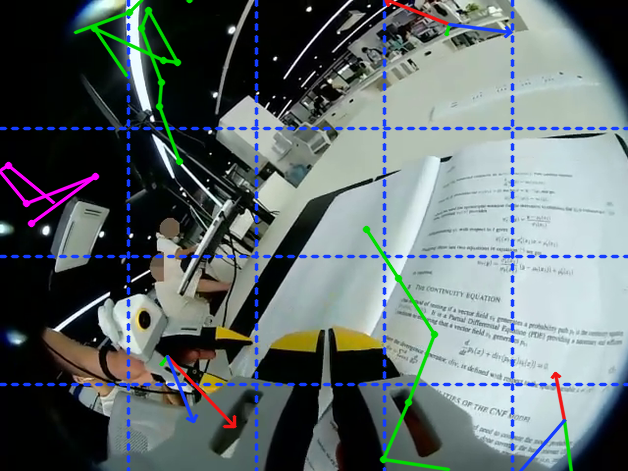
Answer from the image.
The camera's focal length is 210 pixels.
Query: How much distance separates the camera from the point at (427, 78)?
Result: 395mm
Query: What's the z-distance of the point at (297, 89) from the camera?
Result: 4386mm
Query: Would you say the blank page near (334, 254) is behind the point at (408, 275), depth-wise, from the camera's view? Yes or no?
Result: yes
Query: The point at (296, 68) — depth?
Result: 4028mm
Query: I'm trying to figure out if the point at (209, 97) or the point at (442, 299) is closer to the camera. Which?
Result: the point at (442, 299)
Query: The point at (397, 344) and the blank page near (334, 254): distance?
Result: 127mm
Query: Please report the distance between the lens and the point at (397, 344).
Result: 93mm
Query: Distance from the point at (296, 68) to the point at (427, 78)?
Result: 5529mm
